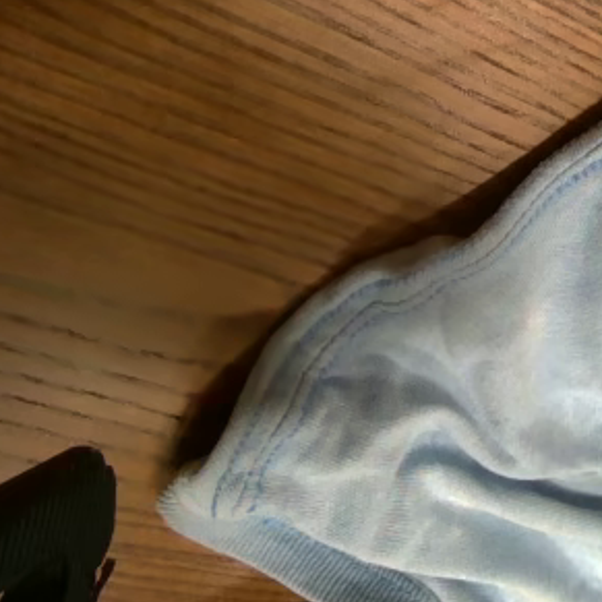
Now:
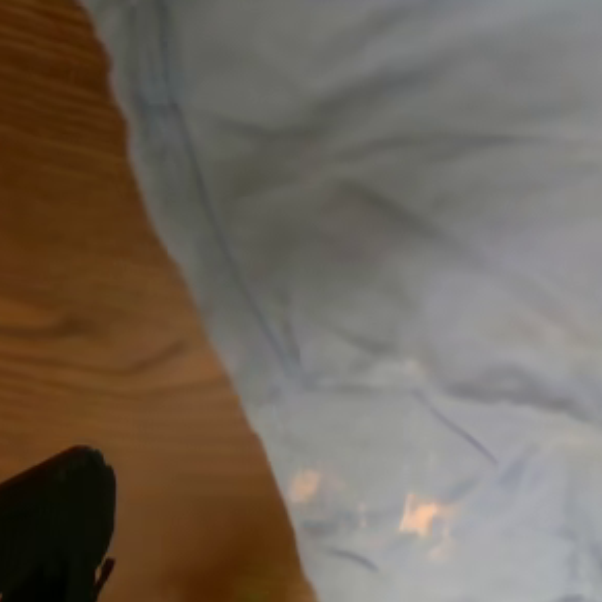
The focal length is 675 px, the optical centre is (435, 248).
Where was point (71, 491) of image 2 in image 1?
on the gripper
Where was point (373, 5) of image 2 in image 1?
out of view
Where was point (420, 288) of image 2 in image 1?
out of view
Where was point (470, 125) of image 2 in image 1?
out of view
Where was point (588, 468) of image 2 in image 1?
out of view
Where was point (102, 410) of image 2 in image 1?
out of view
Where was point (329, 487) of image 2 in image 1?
out of view
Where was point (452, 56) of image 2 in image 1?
out of view
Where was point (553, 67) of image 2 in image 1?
out of view
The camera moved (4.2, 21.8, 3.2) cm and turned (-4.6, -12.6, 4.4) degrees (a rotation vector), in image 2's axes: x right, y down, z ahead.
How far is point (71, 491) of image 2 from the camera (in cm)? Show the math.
Match in image 1: it moves with the camera, so can't triangulate
Depth by eye ~ 8.4 cm
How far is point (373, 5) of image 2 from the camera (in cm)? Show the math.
Match in image 1: out of view, so can't triangulate
Depth by eye ~ 20.3 cm
